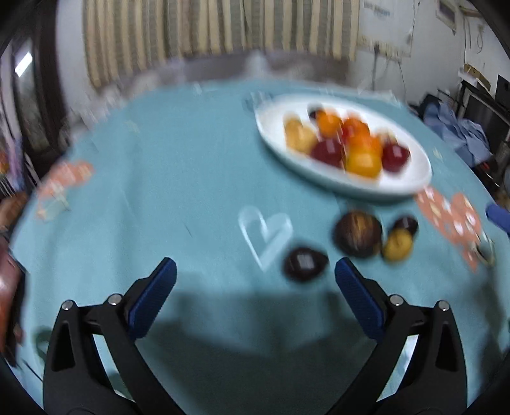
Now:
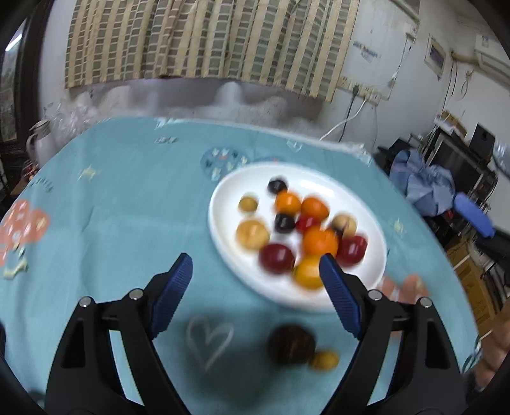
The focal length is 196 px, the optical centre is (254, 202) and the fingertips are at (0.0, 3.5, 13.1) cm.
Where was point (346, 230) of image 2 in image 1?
[387, 141]
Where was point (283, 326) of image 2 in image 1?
[345, 214]
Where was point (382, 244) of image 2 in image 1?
[424, 155]
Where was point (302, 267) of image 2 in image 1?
[353, 158]
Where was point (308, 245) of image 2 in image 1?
[355, 143]
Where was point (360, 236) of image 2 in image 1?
[402, 146]
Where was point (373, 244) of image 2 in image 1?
[416, 156]
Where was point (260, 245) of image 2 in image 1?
[310, 145]
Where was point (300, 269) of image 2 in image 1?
[352, 161]
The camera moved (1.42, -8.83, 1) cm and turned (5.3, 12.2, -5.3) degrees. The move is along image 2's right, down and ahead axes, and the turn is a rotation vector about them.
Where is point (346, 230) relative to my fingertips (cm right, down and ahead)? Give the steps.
Match in image 1: (387, 141)
Lens distortion: too large to triangulate
Depth ≈ 25.6 cm
Right of the camera ≈ 13.0 cm
Down from the camera ≈ 3.9 cm
Offset = (right, down, depth) - fingertips = (13.0, 3.9, 25.6) - (0.0, 3.5, 13.1) = (13.0, 0.4, 12.5) cm
Between the fingers? no
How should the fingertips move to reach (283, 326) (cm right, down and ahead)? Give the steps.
Match in image 1: (345, 214)
Lens distortion: too large to triangulate
Depth ≈ 15.4 cm
Right of the camera ≈ 2.7 cm
Down from the camera ≈ 11.5 cm
Offset = (right, down, depth) - fingertips = (2.7, 11.5, 15.4) - (0.0, 3.5, 13.1) = (2.7, 8.0, 2.3) cm
Between the fingers? no
